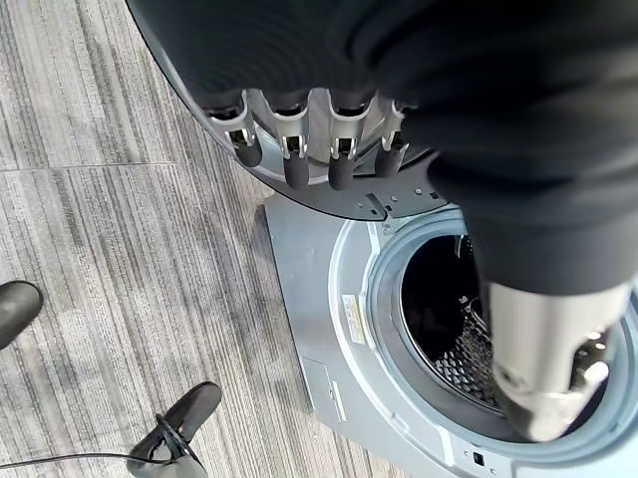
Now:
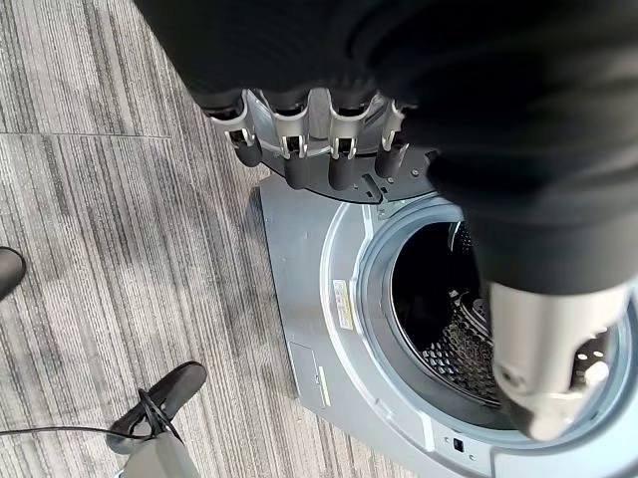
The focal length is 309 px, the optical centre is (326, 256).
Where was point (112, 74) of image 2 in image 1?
[116, 105]
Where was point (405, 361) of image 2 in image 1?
[419, 374]
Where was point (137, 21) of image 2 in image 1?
[138, 52]
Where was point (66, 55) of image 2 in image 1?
[71, 90]
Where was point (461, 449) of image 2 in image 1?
[481, 463]
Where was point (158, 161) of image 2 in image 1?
[165, 187]
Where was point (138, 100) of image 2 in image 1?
[142, 128]
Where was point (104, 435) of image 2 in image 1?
[124, 460]
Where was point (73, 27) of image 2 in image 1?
[76, 63]
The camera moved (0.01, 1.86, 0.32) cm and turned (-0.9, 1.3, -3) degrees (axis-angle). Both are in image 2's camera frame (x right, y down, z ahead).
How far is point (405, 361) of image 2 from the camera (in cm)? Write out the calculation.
In image 1: (419, 374)
Lens distortion: small
Corrected for the turn = (419, 374) rotated by (0.9, -1.3, 3) degrees = (405, 372)
Shift in y = 372 − 361 = 11 px
Pixels from centre = 372 − 256 = 116 px
Depth = (focal length × move down − pixels from centre × move ahead) ÷ shift = (309 × 1.86 − 116 × 0.32) ÷ 11 = (574.74 − 37.12) ÷ 11 = 537.62 ÷ 11 = 48.9 cm
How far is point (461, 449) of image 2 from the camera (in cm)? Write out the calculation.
In image 1: (481, 463)
Lens distortion: small
Corrected for the turn = (481, 463) rotated by (0.9, -1.3, 3) degrees = (460, 461)
Shift in y = 461 − 449 = 12 px
Pixels from centre = 461 − 256 = 205 px
Depth = (focal length × move down − pixels from centre × move ahead) ÷ shift = (309 × 1.86 − 205 × 0.32) ÷ 12 = (574.74 − 65.6) ÷ 12 = 509.14 ÷ 12 = 42.4 cm
